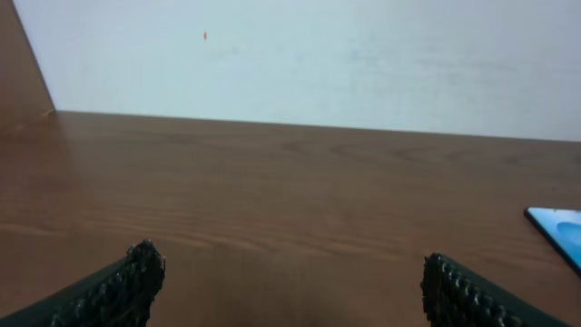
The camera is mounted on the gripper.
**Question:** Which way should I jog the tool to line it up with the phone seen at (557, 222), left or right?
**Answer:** From what I can see, right.

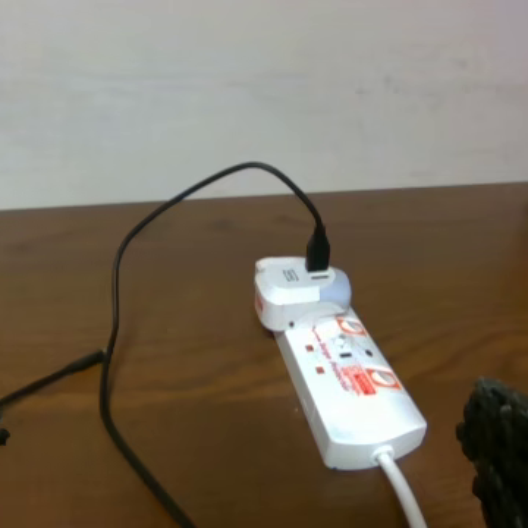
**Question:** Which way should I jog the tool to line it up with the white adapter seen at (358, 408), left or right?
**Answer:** From what I can see, right.

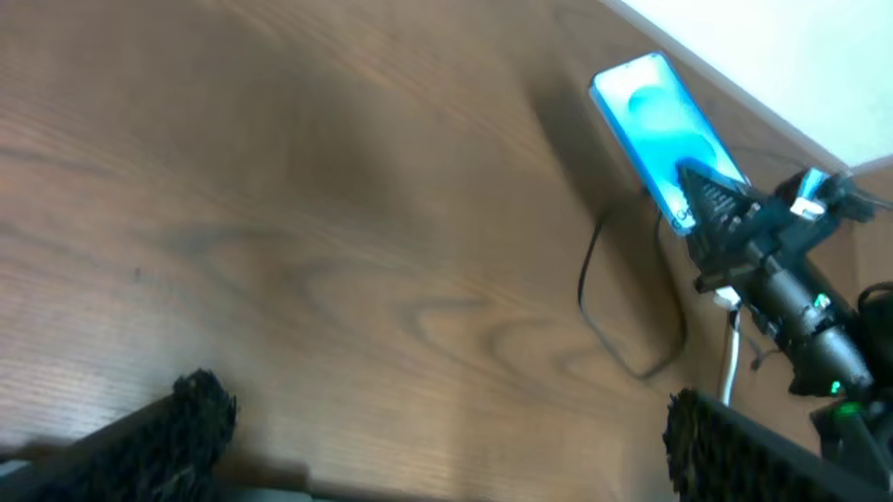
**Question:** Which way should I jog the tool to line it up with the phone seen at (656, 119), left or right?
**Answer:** From what I can see, right.

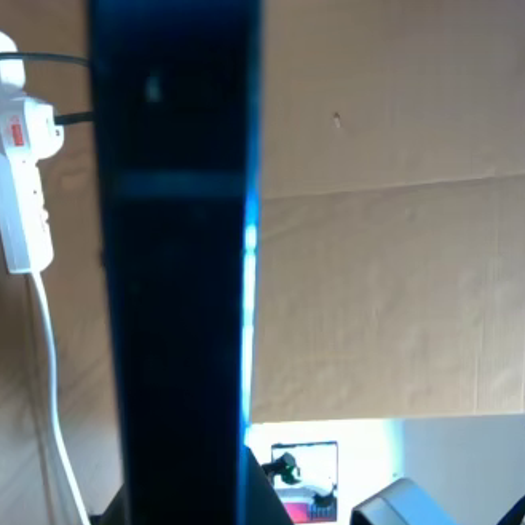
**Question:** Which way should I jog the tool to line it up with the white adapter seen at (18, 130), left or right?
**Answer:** From what I can see, left.

